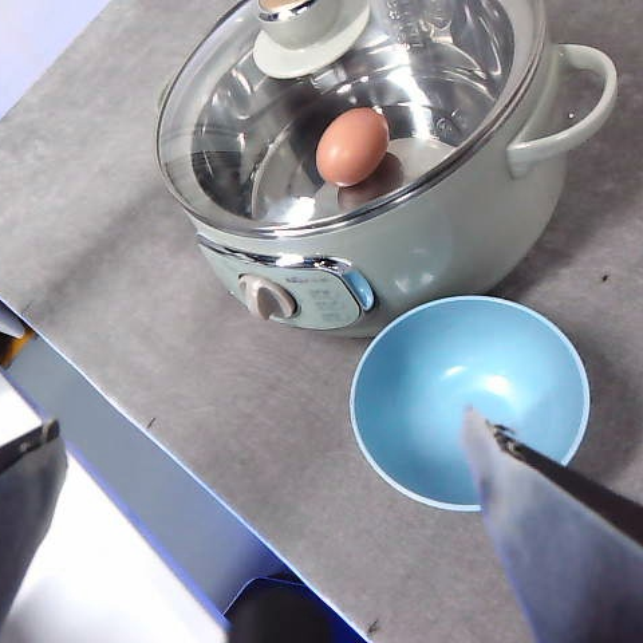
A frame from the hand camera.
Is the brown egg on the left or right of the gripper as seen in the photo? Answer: right
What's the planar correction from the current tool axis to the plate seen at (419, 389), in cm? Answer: right: 9.4 centimeters, down: 10.3 centimeters
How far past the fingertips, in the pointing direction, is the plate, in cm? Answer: 21.7 centimeters
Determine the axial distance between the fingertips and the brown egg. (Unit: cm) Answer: 29.1 centimeters
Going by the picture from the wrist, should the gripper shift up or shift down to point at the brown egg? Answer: up
